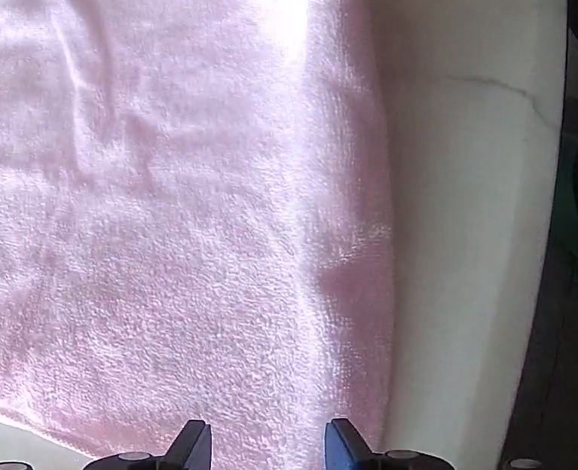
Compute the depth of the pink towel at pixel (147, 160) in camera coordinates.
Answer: 241 millimetres
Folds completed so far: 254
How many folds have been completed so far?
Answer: So far, 254 folds have been completed.
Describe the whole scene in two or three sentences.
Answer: A soft pink towel with a few wrinkles lies on a pale, smooth surface that has a thin grey vein-like line near the top right. Two dark gripper fingertips poke in at the bottom edge. A dark area is visible beyond the surface on the right.
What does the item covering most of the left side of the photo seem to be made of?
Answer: Soft, fuzzy fabric
